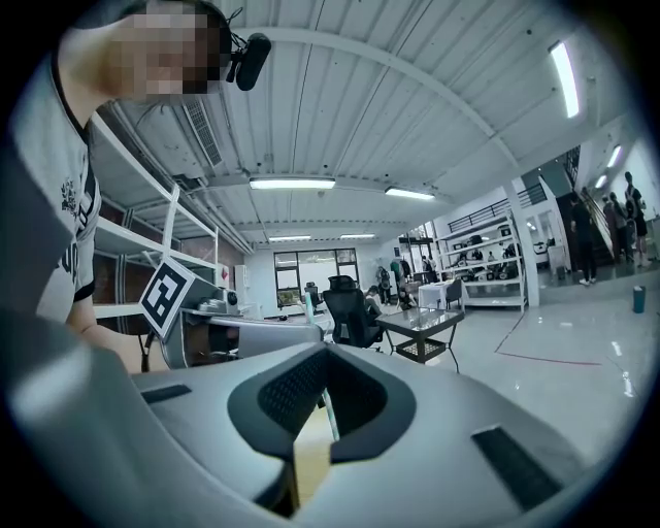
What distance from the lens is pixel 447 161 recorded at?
1.990 metres

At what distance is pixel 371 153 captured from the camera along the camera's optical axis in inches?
75.04

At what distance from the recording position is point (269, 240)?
4330mm

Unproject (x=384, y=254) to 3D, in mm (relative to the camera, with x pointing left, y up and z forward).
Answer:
(-1690, 281, 4762)

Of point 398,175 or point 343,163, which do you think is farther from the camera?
point 398,175

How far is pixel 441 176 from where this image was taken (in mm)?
2367

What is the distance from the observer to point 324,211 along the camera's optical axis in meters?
3.539

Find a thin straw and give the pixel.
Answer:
(329,413)

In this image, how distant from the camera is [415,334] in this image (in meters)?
0.959

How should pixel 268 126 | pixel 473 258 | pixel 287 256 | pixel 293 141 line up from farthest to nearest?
pixel 287 256, pixel 473 258, pixel 293 141, pixel 268 126

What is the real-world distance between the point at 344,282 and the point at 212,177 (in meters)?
2.409

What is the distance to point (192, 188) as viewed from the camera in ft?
5.069

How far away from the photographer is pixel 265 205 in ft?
9.584

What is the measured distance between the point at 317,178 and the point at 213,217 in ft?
6.263

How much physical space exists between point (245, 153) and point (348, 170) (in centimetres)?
150.9

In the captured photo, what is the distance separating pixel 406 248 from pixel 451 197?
207.0 centimetres

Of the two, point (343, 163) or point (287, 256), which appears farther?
point (287, 256)

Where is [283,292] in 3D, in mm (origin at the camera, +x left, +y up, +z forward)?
(1379, -852, 4387)
